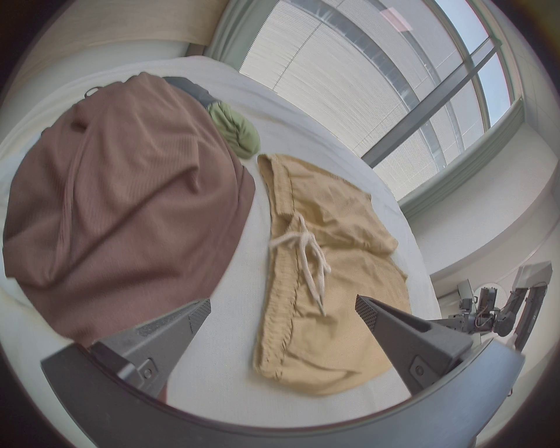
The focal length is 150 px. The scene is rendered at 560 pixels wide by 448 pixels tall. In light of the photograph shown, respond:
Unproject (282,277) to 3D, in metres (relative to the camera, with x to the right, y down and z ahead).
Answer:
(0.003, 0.059, 0.163)

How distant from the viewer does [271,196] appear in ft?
0.761

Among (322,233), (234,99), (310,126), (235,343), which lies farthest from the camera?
(310,126)

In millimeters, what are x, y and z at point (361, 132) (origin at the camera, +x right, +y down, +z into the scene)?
(743, -833, 1145)

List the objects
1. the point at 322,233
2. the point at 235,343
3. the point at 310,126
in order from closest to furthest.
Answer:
1. the point at 235,343
2. the point at 322,233
3. the point at 310,126

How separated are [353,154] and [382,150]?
0.464 m

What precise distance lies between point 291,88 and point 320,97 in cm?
23.9

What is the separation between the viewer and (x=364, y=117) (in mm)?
1029

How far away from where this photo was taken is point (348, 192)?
0.418 meters

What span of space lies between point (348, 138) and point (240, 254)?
4.887 feet

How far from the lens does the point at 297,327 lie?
15.1 cm

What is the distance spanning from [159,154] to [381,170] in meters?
1.717

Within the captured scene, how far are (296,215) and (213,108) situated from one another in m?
0.236

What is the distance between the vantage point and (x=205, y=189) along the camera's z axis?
14.2 centimetres

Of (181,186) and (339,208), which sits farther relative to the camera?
(339,208)

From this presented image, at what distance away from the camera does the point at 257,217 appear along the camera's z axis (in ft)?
0.671

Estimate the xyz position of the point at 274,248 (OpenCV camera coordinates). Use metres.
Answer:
(-0.006, 0.029, 0.180)

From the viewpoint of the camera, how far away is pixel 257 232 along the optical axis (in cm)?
19.3

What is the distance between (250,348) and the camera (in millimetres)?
115

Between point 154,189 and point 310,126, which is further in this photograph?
point 310,126

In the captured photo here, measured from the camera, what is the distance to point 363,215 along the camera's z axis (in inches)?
16.10

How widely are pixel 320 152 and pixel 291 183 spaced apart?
34.0 centimetres

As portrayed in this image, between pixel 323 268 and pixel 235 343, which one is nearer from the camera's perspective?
pixel 235 343
